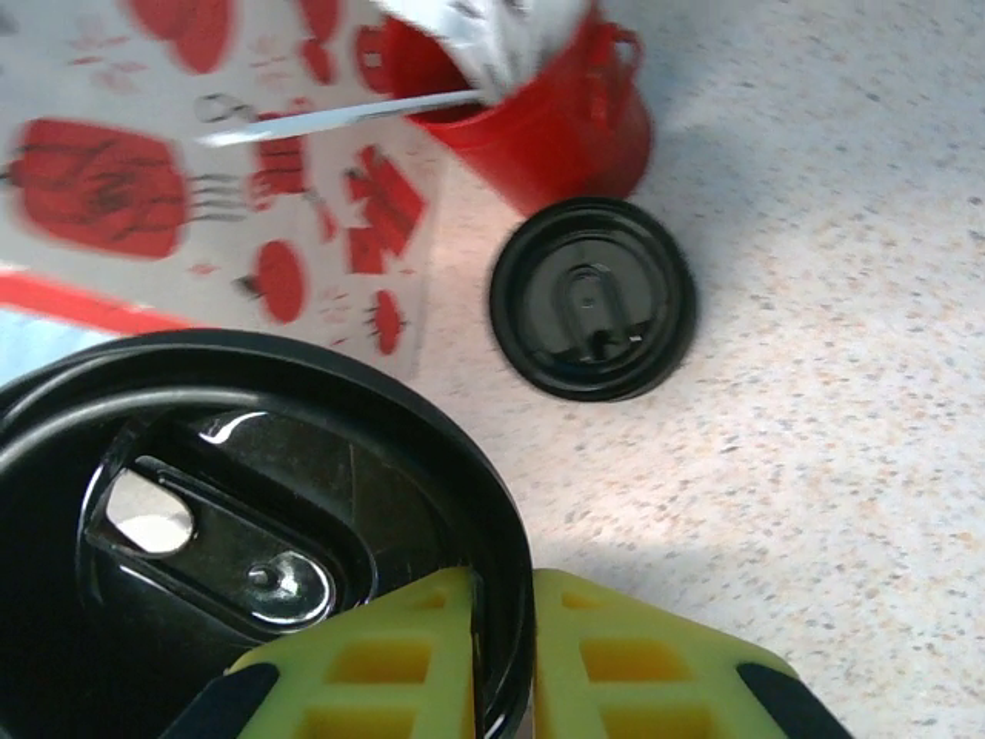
Not the pixel distance, the real one: how far is the red bucket at (573, 134) from the lid at (593, 299)? 7 centimetres
Edge to edge, how wide is the lid at (593, 299)? 9 centimetres
distance from camera to the lid at (593, 299)? 27 centimetres
Please tell me the depth of the red bucket at (573, 134) as seen from the camera. 26 centimetres
